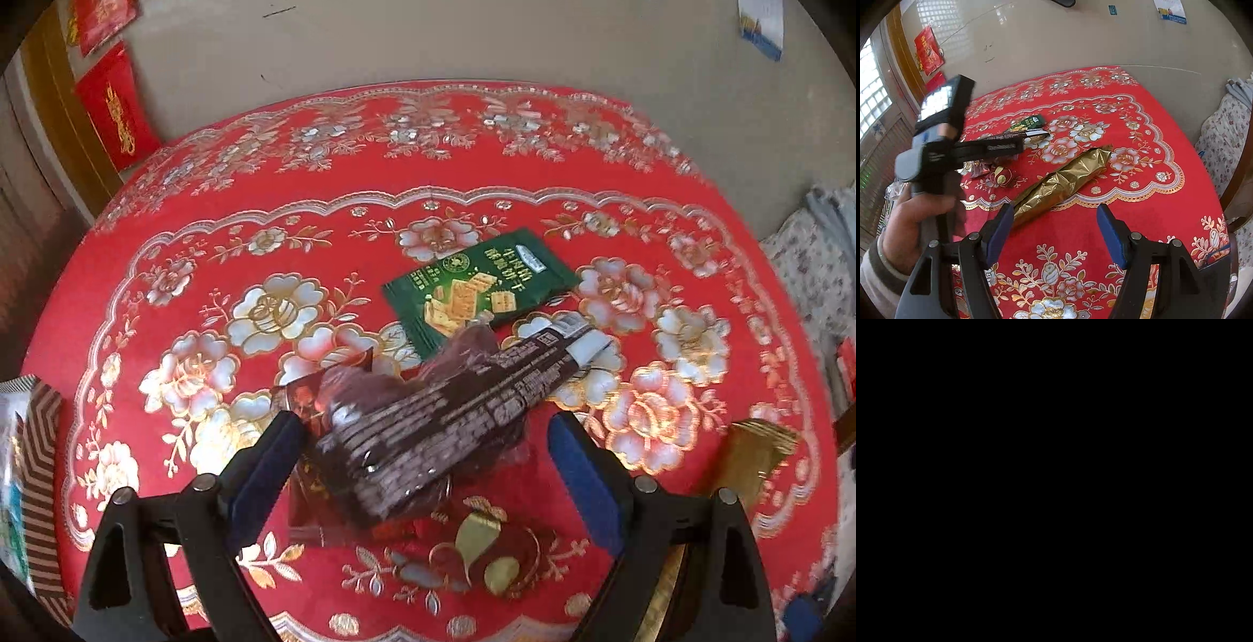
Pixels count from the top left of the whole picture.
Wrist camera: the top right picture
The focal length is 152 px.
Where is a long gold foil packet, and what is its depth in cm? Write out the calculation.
Location: (1063, 181)
Opposite edges: (1053, 172), (1068, 198)
Apparent size = √((1068 - 1053)² + (198 - 172)²) = 30 px
Actual size ≈ 3.7 cm
Depth = focal length · actual size / apparent size = 152 · 3.7 / 30 = 18.7 cm
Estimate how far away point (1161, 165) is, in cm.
17.6
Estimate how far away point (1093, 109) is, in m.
0.303
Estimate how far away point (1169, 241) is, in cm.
11.5
